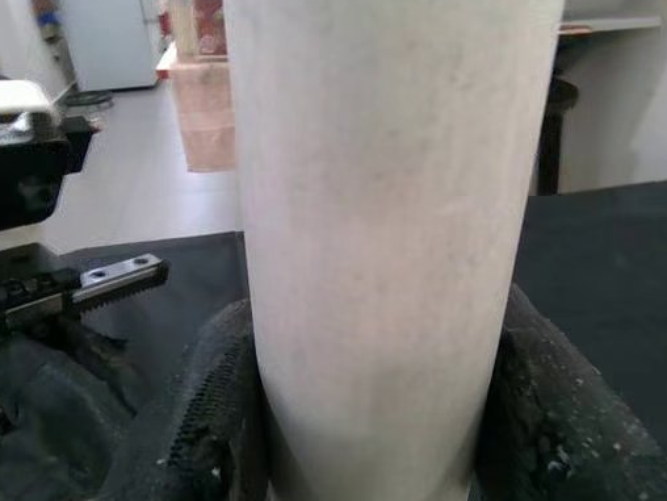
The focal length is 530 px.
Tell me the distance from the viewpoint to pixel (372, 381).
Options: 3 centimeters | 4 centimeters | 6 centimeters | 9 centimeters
6 centimeters
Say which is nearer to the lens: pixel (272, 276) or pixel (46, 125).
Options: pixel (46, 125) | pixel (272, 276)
pixel (272, 276)
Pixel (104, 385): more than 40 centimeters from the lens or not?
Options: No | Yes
No
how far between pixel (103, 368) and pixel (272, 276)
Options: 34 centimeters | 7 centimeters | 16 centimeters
16 centimeters
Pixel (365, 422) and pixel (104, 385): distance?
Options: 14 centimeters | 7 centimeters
14 centimeters
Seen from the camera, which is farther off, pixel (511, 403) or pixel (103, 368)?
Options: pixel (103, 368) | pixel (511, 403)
pixel (103, 368)
